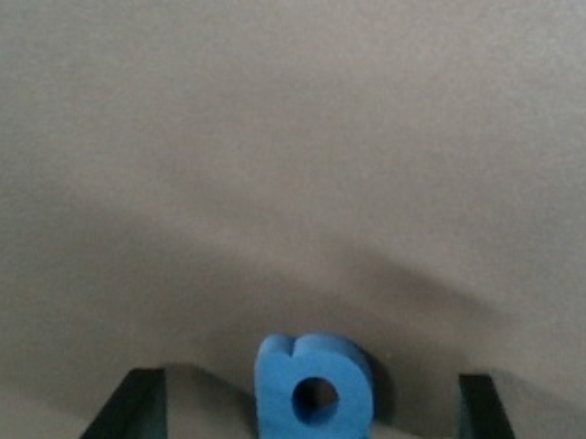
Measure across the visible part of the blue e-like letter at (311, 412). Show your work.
Real size ~ 2.3 cm
Endpoints: (257, 412), (372, 412)
Apparent size = 372 - 257 = 115 px
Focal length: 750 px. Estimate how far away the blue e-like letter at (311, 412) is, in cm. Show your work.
Depth = focal length * real size / apparent size = 750 * 2.3 / 115 = 15.0 cm
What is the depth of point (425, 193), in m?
0.146
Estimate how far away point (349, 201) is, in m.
0.147
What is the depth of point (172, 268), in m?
0.151
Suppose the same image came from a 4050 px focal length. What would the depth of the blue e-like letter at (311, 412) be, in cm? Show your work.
Depth = focal length * real size / apparent size = 4050 * 2.3 / 115 = 81.0 cm
